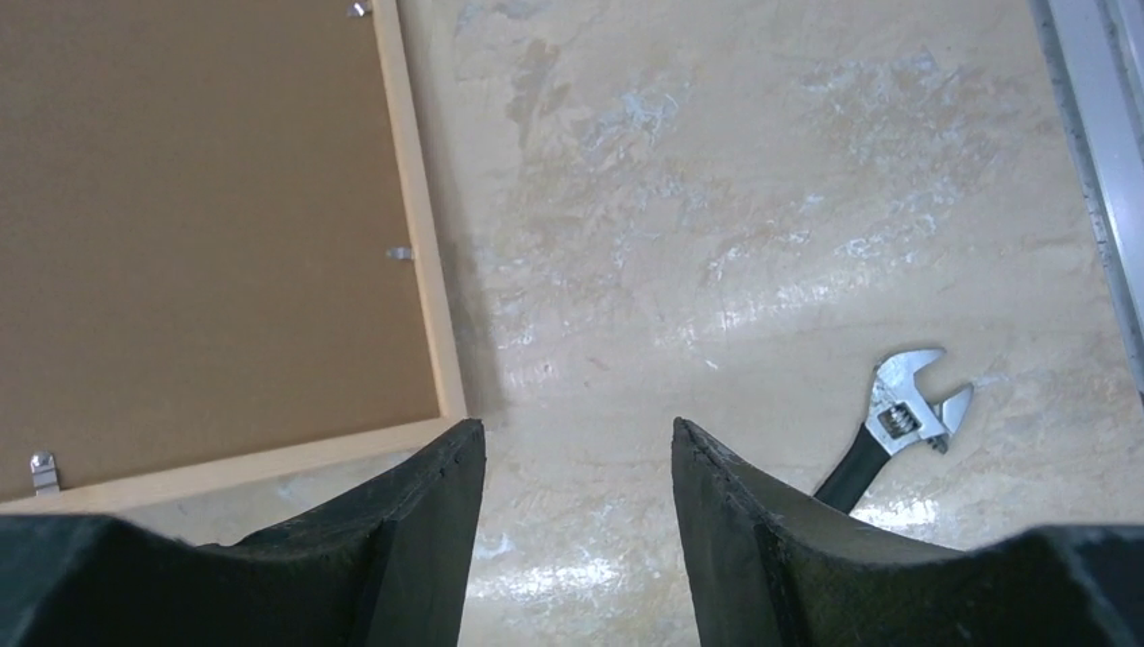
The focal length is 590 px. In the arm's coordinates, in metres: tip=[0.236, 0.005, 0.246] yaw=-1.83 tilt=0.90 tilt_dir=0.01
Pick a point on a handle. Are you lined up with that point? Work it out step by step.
Handle: pixel (851, 477)
Going straight down, the gripper lands at: (693, 389)
Error right in the image ≈ 0.090 m
Error up in the image ≈ -0.048 m
Image right, in the arm's axes = (cos(yaw), sin(yaw)) = (cos(-1.83), sin(-1.83)) = (-0.256, -0.967)
Image up, in the arm's axes = (-sin(yaw), cos(yaw)) = (0.967, -0.256)
Move = error right · image right + error up · image up = 0.090 · (-0.256, -0.967) + (-0.048) · (0.967, -0.256) = (-0.069, -0.075) m
Goal = tip + move = (0.236, 0.005) + (-0.069, -0.075) = (0.167, -0.070) m
Length of the move = √((-0.069)² + (-0.075)²) = 0.102 m
Lined up (within 0.02 m)? 0.102 ≥ 0.02, so no
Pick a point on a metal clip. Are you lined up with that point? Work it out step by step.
Metal clip: pixel (45, 479)
Going straight down, the gripper lands at: (693, 389)
Error right in the image ≈ -0.325 m
Error up in the image ≈ -0.047 m
Image right, in the arm's axes = (cos(yaw), sin(yaw)) = (cos(-1.83), sin(-1.83)) = (-0.256, -0.967)
Image up, in the arm's axes = (-sin(yaw), cos(yaw)) = (0.967, -0.256)
Move = error right · image right + error up · image up = -0.325 · (-0.256, -0.967) + (-0.047) · (0.967, -0.256) = (0.038, 0.326) m
Goal = tip + move = (0.236, 0.005) + (0.038, 0.326) = (0.274, 0.331) m
Length of the move = √(0.038² + 0.326²) = 0.328 m
Lined up (within 0.02 m)? 0.328 ≥ 0.02, so no
